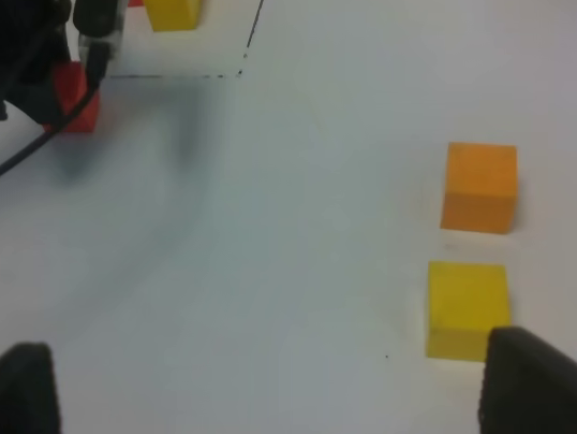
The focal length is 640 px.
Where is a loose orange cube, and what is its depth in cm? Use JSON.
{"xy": [479, 186], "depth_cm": 39.0}
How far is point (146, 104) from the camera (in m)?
0.544
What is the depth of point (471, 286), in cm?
35.1
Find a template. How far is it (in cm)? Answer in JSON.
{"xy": [222, 24], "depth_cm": 59.4}
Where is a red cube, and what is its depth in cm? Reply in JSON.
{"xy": [73, 99], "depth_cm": 46.0}
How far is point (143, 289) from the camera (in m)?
0.427
